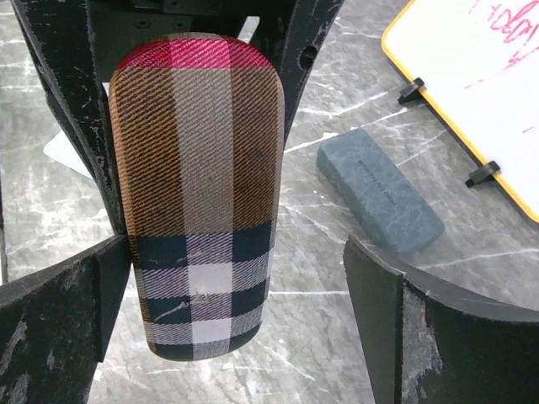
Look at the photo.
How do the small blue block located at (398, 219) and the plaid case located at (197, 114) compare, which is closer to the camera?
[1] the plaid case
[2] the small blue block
1
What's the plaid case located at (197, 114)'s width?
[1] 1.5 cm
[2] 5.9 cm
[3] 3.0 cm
2
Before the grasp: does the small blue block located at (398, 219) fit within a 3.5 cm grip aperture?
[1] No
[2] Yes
1
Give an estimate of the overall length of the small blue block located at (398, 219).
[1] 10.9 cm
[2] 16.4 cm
2
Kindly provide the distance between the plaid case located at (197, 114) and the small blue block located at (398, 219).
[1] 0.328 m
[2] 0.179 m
1
